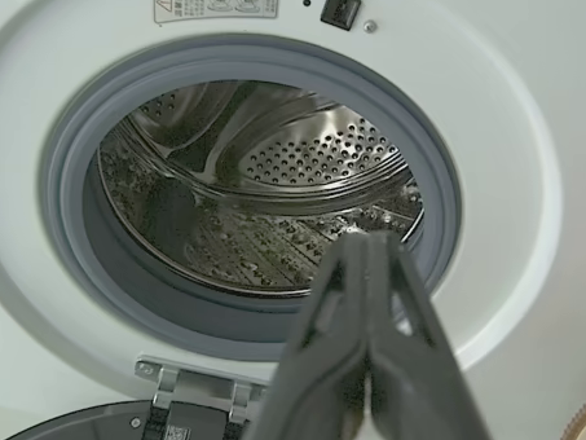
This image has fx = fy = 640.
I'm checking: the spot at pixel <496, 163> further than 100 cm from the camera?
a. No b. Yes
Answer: a.
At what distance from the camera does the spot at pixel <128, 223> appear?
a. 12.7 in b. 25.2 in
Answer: b.
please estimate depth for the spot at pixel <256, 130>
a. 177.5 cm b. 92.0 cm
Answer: b.
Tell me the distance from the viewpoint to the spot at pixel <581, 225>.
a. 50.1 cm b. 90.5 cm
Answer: a.
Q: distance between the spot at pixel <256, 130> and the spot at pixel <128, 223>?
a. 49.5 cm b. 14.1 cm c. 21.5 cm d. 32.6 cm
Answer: d.
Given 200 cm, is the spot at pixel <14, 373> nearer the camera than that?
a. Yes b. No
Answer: a.
